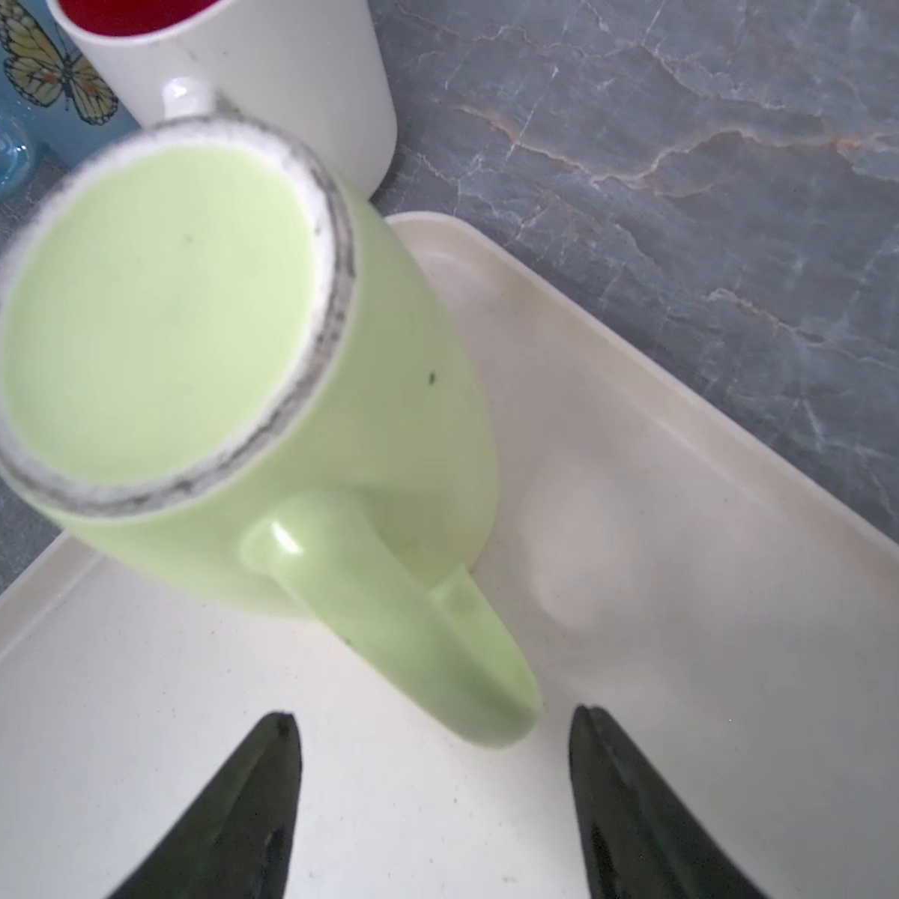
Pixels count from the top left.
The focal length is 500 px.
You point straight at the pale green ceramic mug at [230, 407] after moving 1.0 inches left and 2.5 inches up.
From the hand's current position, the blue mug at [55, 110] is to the left.
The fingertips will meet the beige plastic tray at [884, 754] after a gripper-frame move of 4.3 inches right, 1.1 inches down and 0.6 inches forward.
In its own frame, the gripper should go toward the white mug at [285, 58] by 1.6 inches left and 4.6 inches up.
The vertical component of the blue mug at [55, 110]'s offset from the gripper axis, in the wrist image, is 4.4 inches up.
